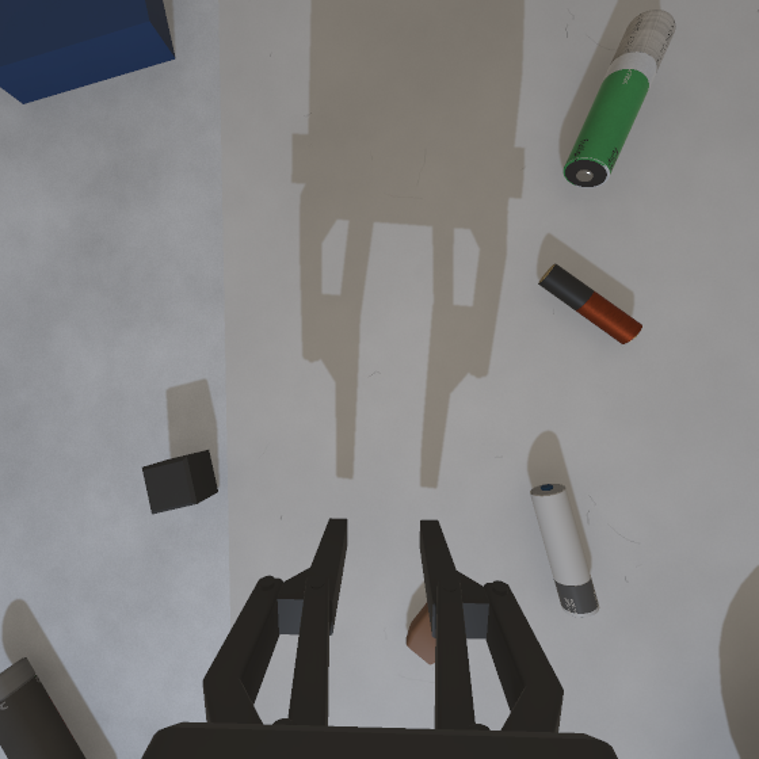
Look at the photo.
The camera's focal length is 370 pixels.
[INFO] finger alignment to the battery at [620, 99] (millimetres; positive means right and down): [93, -171]
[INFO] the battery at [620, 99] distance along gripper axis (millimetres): 30
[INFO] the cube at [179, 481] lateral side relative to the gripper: left
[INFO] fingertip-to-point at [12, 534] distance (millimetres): 181
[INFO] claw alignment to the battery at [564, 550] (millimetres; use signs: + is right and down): [72, 5]
